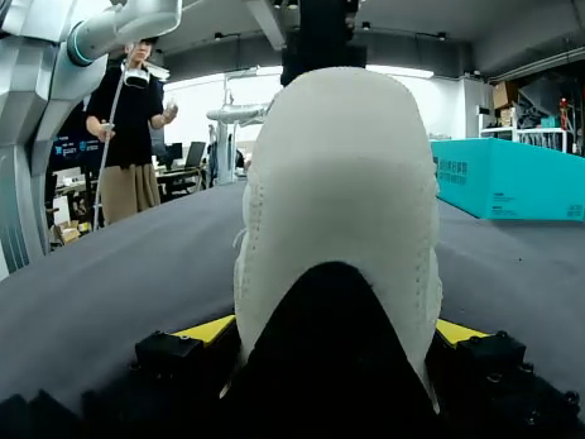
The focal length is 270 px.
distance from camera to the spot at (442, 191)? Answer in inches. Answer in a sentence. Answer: The spot at (442, 191) sits 21 in from the camera.
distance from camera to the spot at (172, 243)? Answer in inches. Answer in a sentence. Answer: The spot at (172, 243) sits 12 in from the camera.
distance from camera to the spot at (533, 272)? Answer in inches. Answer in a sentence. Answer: The spot at (533, 272) sits 7 in from the camera.
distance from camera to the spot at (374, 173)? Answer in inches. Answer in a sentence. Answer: The spot at (374, 173) sits 3 in from the camera.
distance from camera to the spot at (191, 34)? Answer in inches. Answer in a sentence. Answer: The spot at (191, 34) sits 161 in from the camera.
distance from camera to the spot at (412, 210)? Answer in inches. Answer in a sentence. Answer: The spot at (412, 210) sits 3 in from the camera.
